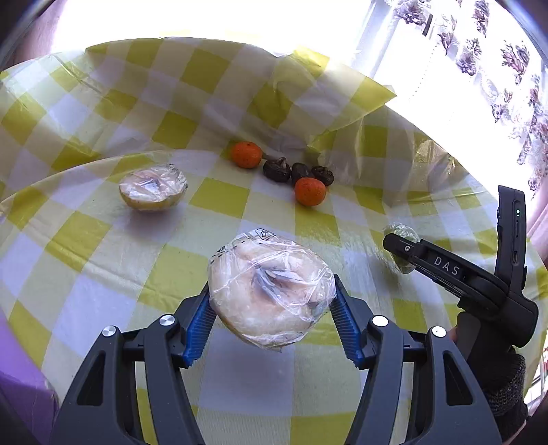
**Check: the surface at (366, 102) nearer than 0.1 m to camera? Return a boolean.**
False

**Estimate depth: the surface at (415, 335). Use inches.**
Looks like 2.6 in.

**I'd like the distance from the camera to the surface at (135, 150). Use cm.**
The surface at (135, 150) sits about 22.8 cm away.

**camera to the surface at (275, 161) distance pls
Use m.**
About 0.278 m.

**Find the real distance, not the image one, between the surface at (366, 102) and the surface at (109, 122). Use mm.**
approx 362 mm

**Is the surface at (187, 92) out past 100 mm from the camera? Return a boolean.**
True

